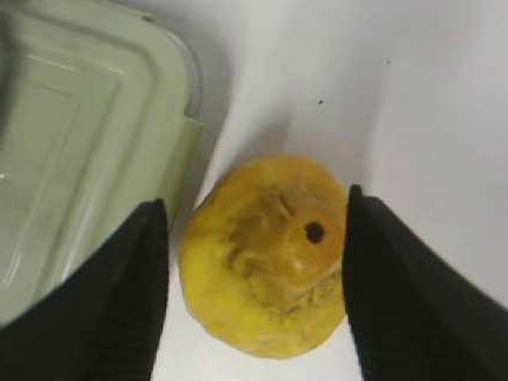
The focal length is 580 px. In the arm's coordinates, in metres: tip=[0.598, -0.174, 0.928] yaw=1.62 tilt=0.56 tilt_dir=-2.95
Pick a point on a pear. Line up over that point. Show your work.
Pear: pixel (264, 256)
Going straight down, the gripper lands at: (269, 216)
Offset right in the picture ~ -0.002 m
Offset up in the picture ~ -0.012 m
Picture right, in the arm's axes = (cos(yaw), sin(yaw)) = (cos(1.62), sin(1.62)) = (-0.049, 0.999)
Picture up, in the arm's axes = (-sin(yaw), cos(yaw)) = (-0.999, -0.049)
Move = offset right * picture right + offset up * picture up = -0.002 * (-0.049, 0.999) + (-0.012) * (-0.999, -0.049) = (0.012, -0.001) m
Goal = tip + move = (0.598, -0.174) + (0.012, -0.001) = (0.610, -0.175) m
Distance to move = sqrt(0.012**2 + (-0.001)**2) = 0.012 m
Lined up before moving (within 0.02 m)? 0.012 < 0.02, so yes
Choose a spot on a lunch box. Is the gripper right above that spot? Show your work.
Lunch box: pixel (36, 169)
Going straight down, the gripper lands at: (269, 216)
Offset right in the picture ~ -0.084 m
Offset up in the picture ~ 0.016 m
Picture right, in the arm's axes = (cos(yaw), sin(yaw)) = (cos(1.62), sin(1.62)) = (-0.049, 0.999)
Picture up, in the arm's axes = (-sin(yaw), cos(yaw)) = (-0.999, -0.049)
Move = offset right * picture right + offset up * picture up = -0.084 * (-0.049, 0.999) + 0.016 * (-0.999, -0.049) = (-0.012, -0.085) m
Goal = tip + move = (0.598, -0.174) + (-0.012, -0.085) = (0.586, -0.259) m
Distance to move = sqrt((-0.012)**2 + (-0.085)**2) = 0.086 m
Lined up (within 0.02 m)? 0.086 >= 0.02, so no
